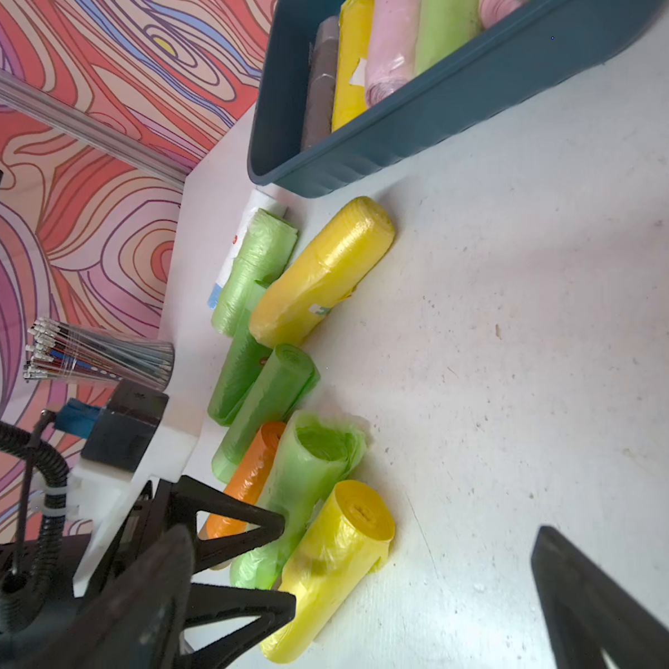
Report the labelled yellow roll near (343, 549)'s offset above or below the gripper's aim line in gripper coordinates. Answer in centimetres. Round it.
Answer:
down: 14 centimetres
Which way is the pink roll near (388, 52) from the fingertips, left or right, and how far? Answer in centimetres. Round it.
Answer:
right: 2 centimetres
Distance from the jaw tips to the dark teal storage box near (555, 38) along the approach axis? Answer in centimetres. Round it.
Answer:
17 centimetres
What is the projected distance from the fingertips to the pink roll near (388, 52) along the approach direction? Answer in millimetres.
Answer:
281 millimetres
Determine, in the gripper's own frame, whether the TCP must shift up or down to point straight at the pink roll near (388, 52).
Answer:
up
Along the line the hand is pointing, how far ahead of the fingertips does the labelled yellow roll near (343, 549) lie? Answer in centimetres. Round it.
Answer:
10 centimetres
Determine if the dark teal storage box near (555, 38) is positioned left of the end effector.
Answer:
no
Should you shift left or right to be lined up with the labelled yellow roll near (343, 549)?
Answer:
left
